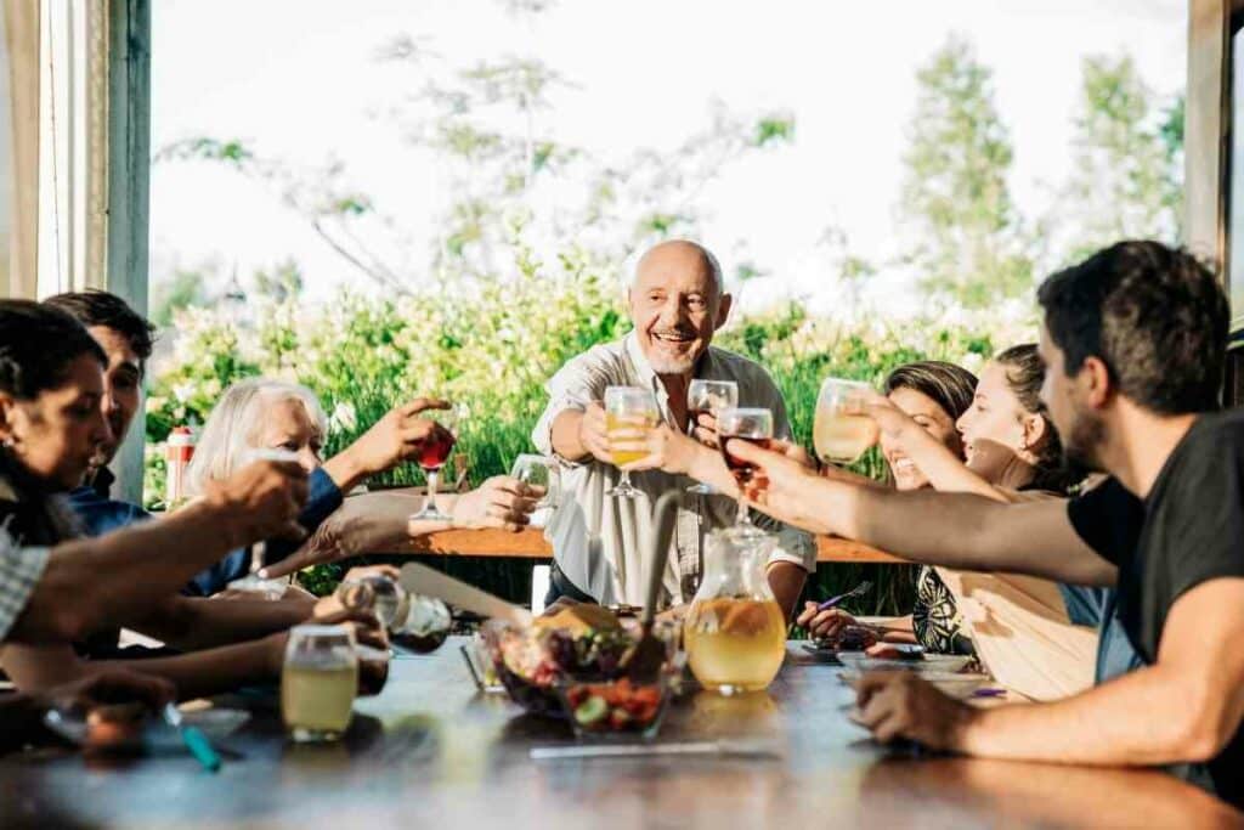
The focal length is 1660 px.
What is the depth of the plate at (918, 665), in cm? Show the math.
Endpoints: (840, 661), (965, 666)
Physical span ≈ 23.2 cm
Apparent span = √((965 - 840)² + (666 - 661)²) = 125 px
Depth = focal length · physical span / apparent span = 1660 · 23.2 / 125 = 308.1 cm
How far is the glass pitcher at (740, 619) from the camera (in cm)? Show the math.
Endpoints: (733, 526), (731, 694)
Physical span ≈ 27.4 cm
Apparent span = √((733 - 731)² + (694 - 526)²) = 168 px
Depth = focal length · physical span / apparent span = 1660 · 27.4 / 168 = 270.7 cm
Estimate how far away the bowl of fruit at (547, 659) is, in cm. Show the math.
Endpoints: (484, 637), (631, 637)
Physical span ≈ 20.7 cm
Apparent span = 631 - 484 = 147 px
Depth = focal length · physical span / apparent span = 1660 · 20.7 / 147 = 233.8 cm
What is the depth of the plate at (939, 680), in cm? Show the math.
Endpoints: (836, 675), (1001, 690)
Physical span ≈ 27.8 cm
Apparent span = √((1001 - 836)² + (690 - 675)²) = 166 px
Depth = focal length · physical span / apparent span = 1660 · 27.8 / 166 = 278.0 cm
